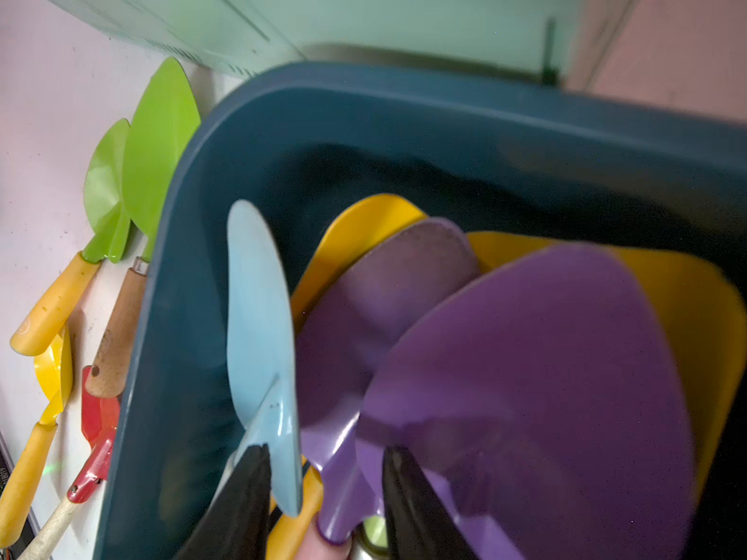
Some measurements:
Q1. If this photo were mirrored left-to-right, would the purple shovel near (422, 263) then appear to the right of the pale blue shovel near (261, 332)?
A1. No

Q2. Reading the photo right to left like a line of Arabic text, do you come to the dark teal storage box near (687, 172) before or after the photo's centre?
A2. Before

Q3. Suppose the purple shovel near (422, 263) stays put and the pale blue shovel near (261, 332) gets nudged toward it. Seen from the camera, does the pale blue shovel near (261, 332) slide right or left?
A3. Right

